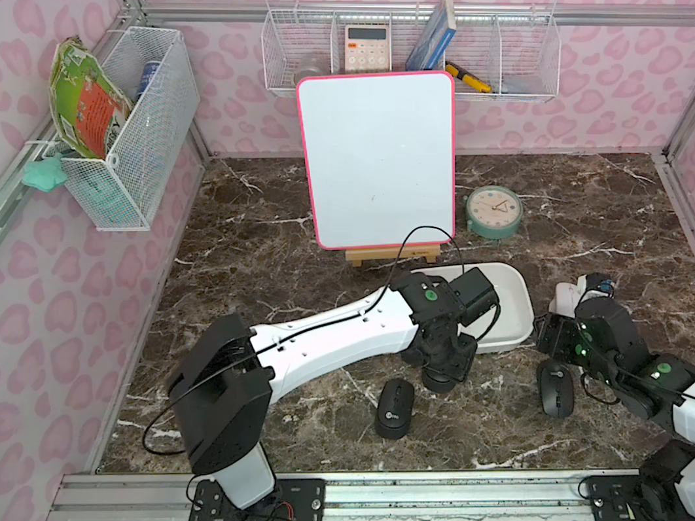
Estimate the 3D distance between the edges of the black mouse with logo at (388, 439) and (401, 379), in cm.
9.6
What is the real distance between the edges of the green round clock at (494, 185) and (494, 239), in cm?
12.5
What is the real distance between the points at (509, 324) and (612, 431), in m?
0.24
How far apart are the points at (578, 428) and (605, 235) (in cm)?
42.0
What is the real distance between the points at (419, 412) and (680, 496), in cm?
39.4
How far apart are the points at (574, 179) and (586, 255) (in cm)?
21.9
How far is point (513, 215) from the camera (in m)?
1.07
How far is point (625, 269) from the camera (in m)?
1.02
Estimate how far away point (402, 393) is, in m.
0.85
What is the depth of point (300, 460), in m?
0.80
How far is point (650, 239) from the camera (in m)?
1.07
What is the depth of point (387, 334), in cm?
52.9
